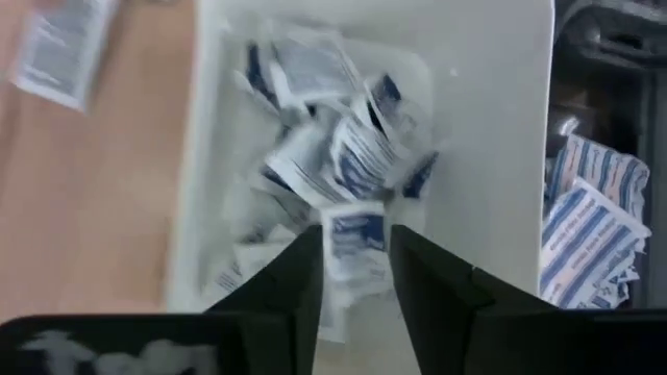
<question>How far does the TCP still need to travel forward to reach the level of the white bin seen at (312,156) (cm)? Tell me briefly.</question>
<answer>Close to 4.7 cm.</answer>
